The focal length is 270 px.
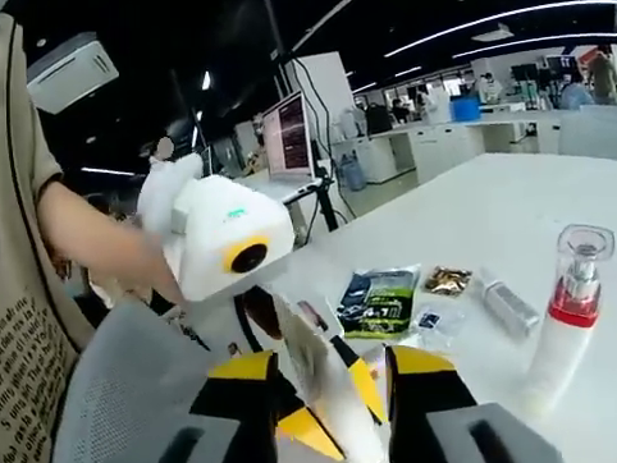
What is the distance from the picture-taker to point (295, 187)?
0.698 meters

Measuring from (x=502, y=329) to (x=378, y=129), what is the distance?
3.564 m

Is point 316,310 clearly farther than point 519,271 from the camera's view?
No

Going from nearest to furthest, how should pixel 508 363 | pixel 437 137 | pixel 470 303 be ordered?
pixel 508 363, pixel 470 303, pixel 437 137

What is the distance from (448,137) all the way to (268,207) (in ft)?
9.063

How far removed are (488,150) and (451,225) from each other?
2509 millimetres

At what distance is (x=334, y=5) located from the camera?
103.67 inches

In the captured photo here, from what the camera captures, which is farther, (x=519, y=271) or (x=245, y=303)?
(x=519, y=271)

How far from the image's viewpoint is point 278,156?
0.842 meters

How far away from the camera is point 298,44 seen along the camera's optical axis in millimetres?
3749

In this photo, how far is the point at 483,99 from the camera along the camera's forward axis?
3.893m

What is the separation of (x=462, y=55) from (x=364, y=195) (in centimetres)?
391.3

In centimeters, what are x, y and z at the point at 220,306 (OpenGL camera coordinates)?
(-5.7, -4.7, -16.2)

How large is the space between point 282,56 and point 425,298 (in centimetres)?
50.4

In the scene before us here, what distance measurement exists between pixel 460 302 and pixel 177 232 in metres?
0.337

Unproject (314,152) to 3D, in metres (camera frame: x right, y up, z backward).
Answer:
(0.013, 0.199, -0.663)

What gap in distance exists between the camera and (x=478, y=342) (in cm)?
23.9

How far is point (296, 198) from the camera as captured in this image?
2.177 ft

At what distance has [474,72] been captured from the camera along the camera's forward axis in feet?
13.135

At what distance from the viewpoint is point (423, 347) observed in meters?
0.271

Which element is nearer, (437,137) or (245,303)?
(245,303)

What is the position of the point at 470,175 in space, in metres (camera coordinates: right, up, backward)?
(0.521, 0.183, -0.748)

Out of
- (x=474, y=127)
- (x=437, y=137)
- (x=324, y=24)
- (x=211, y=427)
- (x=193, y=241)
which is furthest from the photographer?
(x=324, y=24)
